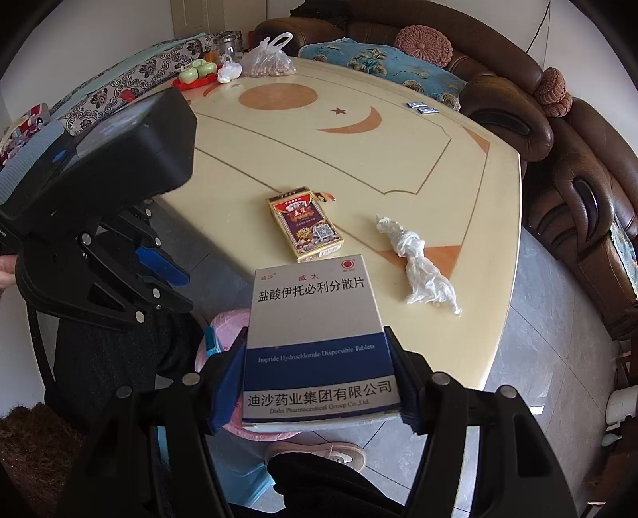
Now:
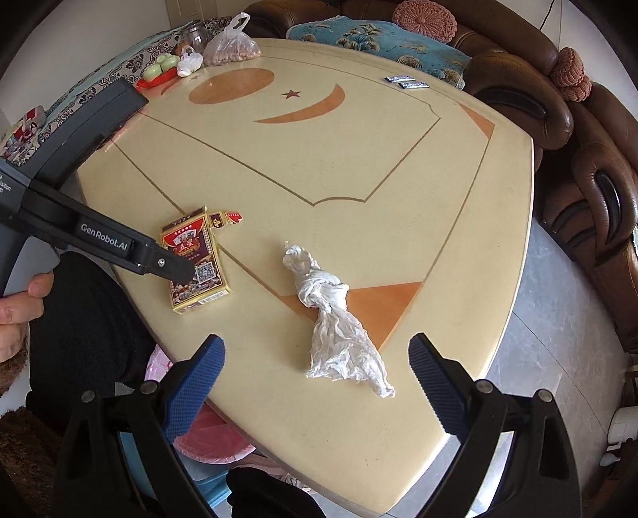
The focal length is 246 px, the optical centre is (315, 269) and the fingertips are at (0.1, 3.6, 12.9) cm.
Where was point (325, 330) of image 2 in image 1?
[415, 269]
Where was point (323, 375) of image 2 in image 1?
[418, 300]
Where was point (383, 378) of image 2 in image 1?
[454, 300]
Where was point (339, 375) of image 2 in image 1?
[432, 295]
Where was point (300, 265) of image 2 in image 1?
[391, 229]
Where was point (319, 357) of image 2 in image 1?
[416, 285]
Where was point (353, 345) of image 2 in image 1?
[434, 277]
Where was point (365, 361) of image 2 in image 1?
[444, 286]
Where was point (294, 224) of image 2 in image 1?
[374, 206]
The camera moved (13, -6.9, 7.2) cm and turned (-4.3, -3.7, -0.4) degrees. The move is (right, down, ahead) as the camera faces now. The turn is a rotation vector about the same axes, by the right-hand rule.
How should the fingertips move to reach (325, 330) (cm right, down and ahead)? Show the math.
In image 1: (415, 269)
Lens distortion: too large to triangulate
Estimated depth ≈ 19.5 cm
Right of the camera ≈ 0.8 cm
Down from the camera ≈ 5.0 cm
From the fingertips = (right, down, depth) - fingertips = (0.8, 5.0, 19.5) - (0.1, 3.6, 12.9) = (0.7, 1.4, 6.6) cm
Between the fingers? no
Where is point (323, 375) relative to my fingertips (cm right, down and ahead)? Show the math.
In image 1: (418, 300)
Lens distortion: too large to triangulate
Estimated depth ≈ 18.6 cm
Right of the camera ≈ 0.6 cm
Down from the camera ≈ 8.6 cm
From the fingertips = (right, down, depth) - fingertips = (0.6, 8.6, 18.6) - (0.1, 3.6, 12.9) = (0.5, 5.0, 5.7) cm
Between the fingers? no
